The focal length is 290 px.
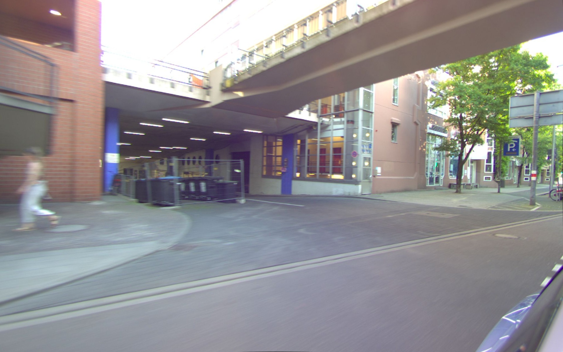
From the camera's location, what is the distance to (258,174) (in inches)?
1014

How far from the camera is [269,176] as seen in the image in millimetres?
24529

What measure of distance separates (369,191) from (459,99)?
7.48 meters

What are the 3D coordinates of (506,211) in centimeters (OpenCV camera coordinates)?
(893, 147, 1138)

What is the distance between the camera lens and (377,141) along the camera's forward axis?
1884cm

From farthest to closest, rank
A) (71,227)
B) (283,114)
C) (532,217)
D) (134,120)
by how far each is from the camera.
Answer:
1. (134,120)
2. (283,114)
3. (532,217)
4. (71,227)

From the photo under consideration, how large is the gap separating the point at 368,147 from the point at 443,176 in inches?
461

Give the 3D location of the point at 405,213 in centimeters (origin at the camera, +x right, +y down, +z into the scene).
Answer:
(478, 145, 1088)

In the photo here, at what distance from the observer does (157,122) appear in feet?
66.4

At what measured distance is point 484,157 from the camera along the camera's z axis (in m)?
29.7

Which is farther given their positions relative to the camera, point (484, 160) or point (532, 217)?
point (484, 160)

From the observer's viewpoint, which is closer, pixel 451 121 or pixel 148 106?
pixel 148 106

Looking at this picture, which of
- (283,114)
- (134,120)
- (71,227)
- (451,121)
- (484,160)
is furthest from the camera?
(484,160)

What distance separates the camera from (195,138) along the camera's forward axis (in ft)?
90.0

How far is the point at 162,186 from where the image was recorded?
12831 mm

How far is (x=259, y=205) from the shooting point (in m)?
12.3

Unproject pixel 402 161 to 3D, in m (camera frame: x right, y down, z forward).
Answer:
(8.97, -0.76, 21.01)

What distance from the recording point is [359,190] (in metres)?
17.8

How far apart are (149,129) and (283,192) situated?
1162 centimetres

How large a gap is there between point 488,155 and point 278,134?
863 inches

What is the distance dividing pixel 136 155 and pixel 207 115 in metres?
28.4

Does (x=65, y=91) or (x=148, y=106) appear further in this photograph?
(x=148, y=106)

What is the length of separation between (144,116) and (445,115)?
951 inches
